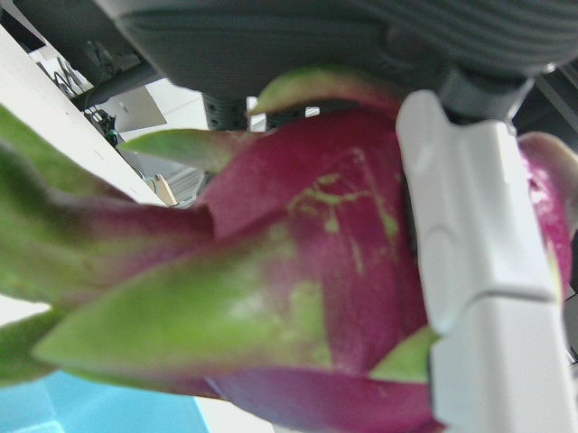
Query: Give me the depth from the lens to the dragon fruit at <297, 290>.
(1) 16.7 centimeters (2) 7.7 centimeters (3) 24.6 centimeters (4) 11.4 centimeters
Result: 2
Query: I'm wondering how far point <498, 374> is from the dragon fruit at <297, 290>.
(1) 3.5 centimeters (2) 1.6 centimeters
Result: 1
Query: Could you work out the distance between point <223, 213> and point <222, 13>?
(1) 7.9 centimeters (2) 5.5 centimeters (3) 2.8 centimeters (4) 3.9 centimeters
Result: 4
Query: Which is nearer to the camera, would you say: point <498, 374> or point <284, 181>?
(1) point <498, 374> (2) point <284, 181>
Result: 1
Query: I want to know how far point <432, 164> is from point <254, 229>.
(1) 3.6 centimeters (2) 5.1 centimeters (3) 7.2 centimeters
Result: 1
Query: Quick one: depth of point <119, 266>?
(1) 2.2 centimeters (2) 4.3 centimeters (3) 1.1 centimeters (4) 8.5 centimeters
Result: 4
